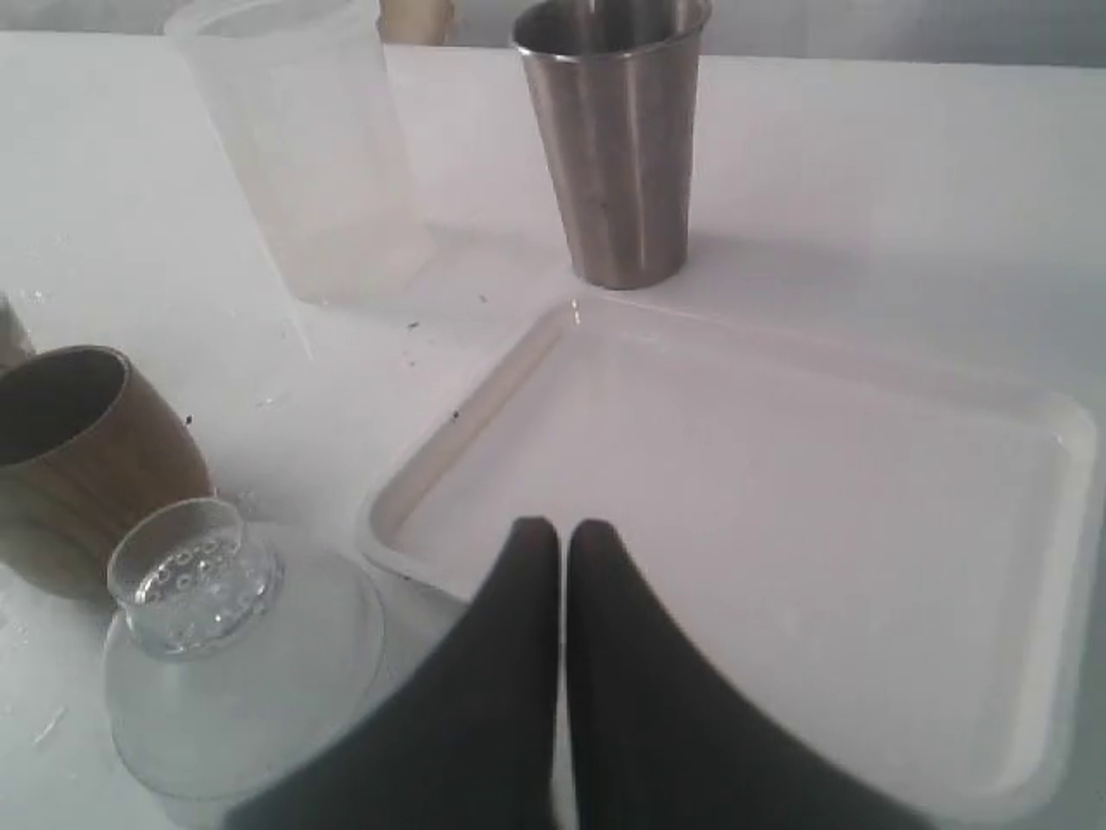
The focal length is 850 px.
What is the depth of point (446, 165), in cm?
59.3
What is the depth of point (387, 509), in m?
0.330
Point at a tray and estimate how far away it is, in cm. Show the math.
Position in the image: (861, 526)
Opposite edges: (489, 375), (1080, 642)
Size in the image = sqrt((1080 - 489)^2 + (642 - 375)^2) = 649 px
Real size ≈ 23.6 cm
Distance = focal length * real size / size in the image = 850 * 23.6 / 649 = 30.9 cm
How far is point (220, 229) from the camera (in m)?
0.568
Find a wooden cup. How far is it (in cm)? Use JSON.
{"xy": [97, 453], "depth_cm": 28.5}
